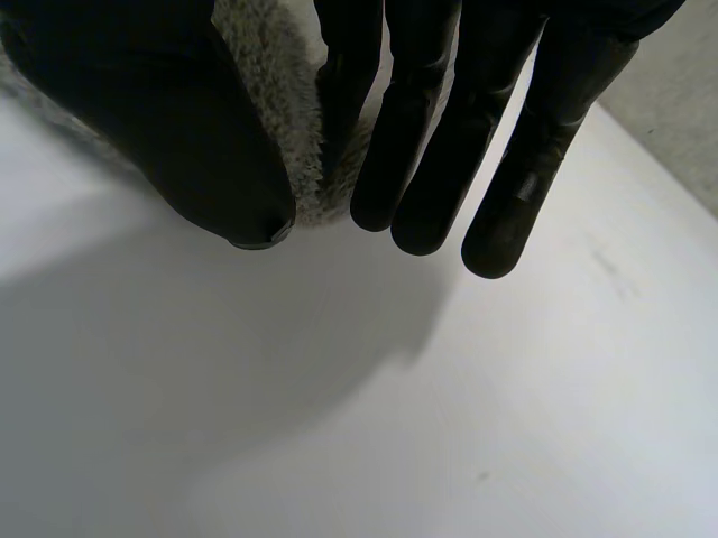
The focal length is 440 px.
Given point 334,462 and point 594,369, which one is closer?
point 334,462

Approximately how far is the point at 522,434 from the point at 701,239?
1.351 ft

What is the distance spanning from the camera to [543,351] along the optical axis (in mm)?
187

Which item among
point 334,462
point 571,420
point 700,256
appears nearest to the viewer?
point 334,462

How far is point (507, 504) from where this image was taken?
0.134 meters

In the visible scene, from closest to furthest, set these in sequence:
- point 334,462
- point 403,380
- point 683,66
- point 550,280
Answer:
point 334,462
point 403,380
point 550,280
point 683,66

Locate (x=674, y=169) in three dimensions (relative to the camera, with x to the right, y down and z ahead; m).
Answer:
(0.400, -0.120, 0.548)

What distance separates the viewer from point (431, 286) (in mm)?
173

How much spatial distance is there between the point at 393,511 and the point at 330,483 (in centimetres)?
1.9

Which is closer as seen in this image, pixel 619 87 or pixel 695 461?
pixel 695 461

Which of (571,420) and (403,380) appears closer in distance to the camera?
(403,380)

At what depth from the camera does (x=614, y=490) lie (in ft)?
0.536

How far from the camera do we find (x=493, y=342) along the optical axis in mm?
174

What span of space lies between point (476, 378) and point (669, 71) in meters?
0.550

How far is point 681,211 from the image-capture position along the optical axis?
461mm

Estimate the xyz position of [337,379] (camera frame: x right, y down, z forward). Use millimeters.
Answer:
(-5, 34, 133)

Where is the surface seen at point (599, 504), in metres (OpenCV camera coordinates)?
(0.086, 0.085, 0.154)

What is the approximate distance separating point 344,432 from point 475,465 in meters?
0.045

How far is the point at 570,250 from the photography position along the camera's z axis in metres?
0.252

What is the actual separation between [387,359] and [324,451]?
0.124 feet

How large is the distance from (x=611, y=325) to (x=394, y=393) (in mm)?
153

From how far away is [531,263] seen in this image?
220mm

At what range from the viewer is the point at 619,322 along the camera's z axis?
236mm
